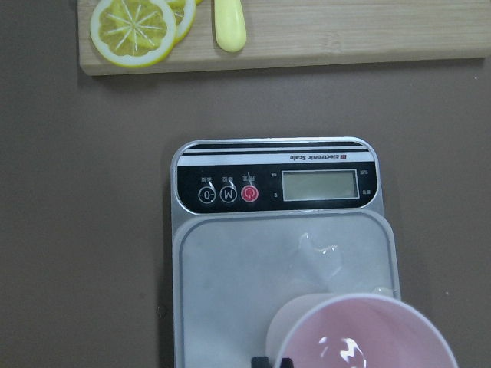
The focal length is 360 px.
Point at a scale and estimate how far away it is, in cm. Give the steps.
Location: (278, 221)
Opposite edges: (173, 255), (394, 249)
Apparent span = √((394 - 173)² + (255 - 249)²) = 221 px
Physical span ≈ 14.3 cm
Depth = focal length · physical span / apparent span = 360 · 14.3 / 221 = 23.3 cm
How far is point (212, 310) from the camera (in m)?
0.22
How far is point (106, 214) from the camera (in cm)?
25.3
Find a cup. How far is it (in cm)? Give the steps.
Location: (319, 330)
Opposite edges: (268, 330), (437, 330)
Apparent span = 437 - 268 = 169 px
Physical span ≈ 9.3 cm
Depth = focal length · physical span / apparent span = 360 · 9.3 / 169 = 19.8 cm
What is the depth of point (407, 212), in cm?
27.7
